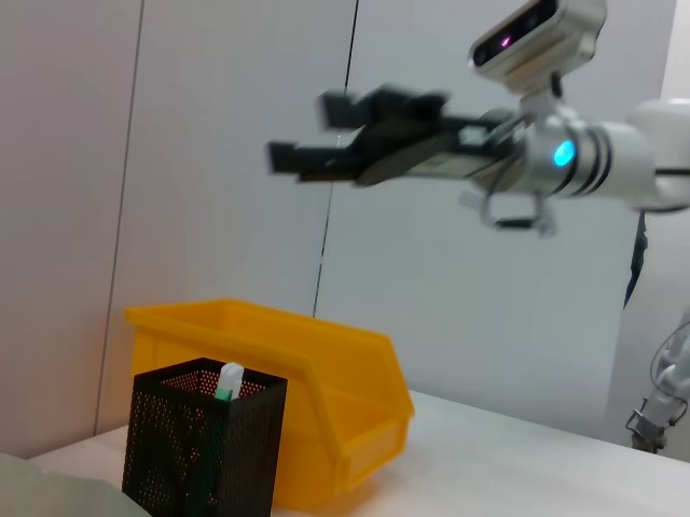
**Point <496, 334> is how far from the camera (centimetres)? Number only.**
87.5

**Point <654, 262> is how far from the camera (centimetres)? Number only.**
240.8

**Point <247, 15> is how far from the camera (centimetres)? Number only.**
70.6

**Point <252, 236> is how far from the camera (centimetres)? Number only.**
78.2

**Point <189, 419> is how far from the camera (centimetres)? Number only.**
39.1

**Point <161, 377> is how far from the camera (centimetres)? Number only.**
42.9

